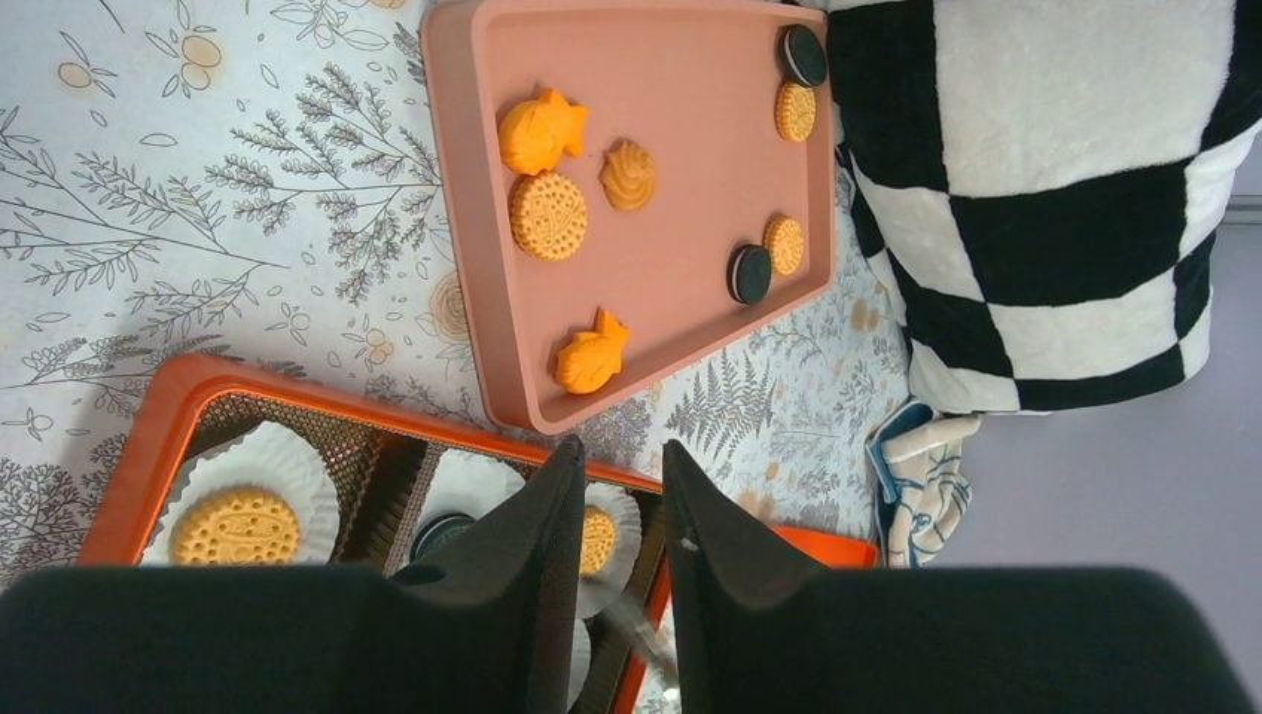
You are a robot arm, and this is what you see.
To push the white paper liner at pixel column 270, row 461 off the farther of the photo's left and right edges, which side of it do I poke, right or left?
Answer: left
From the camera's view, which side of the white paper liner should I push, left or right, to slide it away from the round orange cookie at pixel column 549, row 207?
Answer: right
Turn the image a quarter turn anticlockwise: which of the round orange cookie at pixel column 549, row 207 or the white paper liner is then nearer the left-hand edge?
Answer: the round orange cookie
